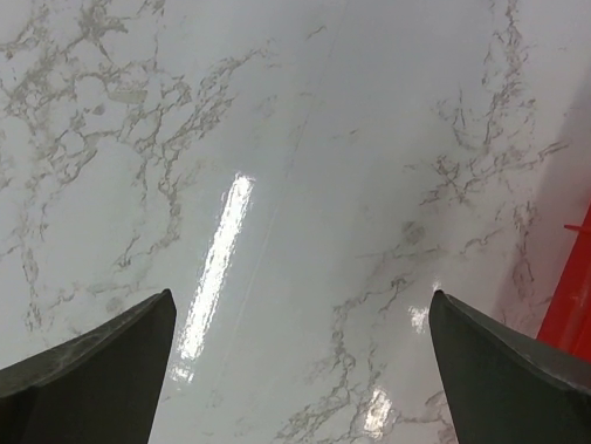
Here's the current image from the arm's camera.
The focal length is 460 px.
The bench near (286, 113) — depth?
274 millimetres
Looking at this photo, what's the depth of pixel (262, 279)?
279 millimetres
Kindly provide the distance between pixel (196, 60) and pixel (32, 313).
200 millimetres
